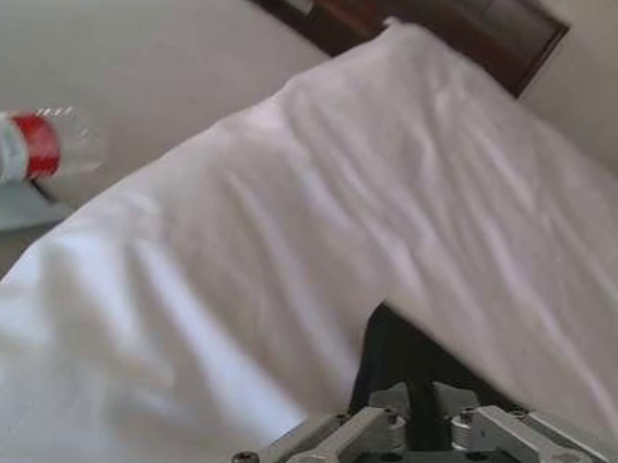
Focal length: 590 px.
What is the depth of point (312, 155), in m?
0.544
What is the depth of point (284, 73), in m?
1.272
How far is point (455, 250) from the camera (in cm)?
60.1
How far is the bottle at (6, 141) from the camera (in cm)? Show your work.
True span ≈ 6.0 cm
Endpoints: (4, 114), (11, 181)
Span in the image = √((11 − 4)² + (181 − 114)²) = 67 px
Distance = focal length × true span ÷ span in the image = 590 × 6.0 ÷ 67 = 52.8 cm
